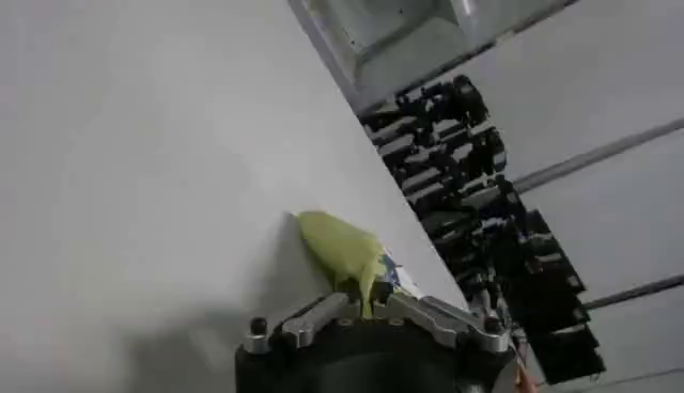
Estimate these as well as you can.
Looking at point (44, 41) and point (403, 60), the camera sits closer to point (44, 41).
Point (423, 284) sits 22 inches from the camera.
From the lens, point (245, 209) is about 8 inches away.
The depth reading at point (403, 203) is 26 inches.
